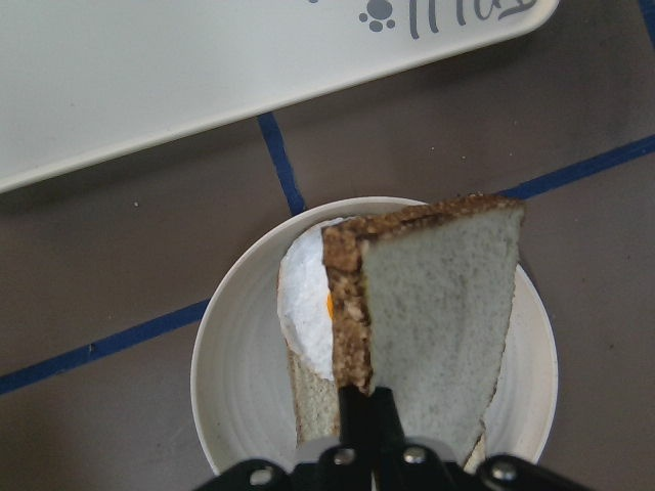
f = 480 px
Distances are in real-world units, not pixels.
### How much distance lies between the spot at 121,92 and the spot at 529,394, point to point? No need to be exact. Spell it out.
Twenty-nine centimetres.

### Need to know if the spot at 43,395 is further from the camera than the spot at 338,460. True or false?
True.

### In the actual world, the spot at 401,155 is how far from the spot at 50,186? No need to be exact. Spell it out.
Twenty centimetres.

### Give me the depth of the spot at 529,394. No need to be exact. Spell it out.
Twenty-seven centimetres.

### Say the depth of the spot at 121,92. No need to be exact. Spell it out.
Twenty-seven centimetres.

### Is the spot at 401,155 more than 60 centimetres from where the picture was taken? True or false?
False.

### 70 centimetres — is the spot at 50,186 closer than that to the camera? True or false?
True.

